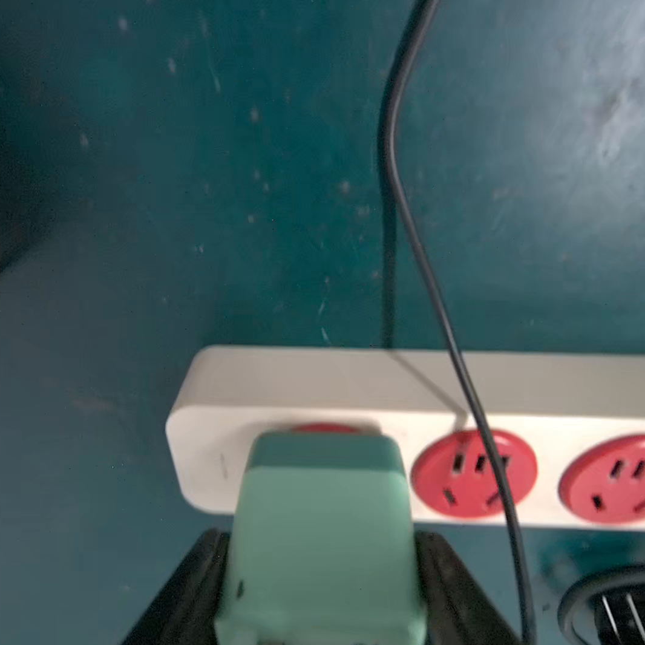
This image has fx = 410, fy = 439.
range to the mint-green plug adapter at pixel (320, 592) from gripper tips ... 1.6cm
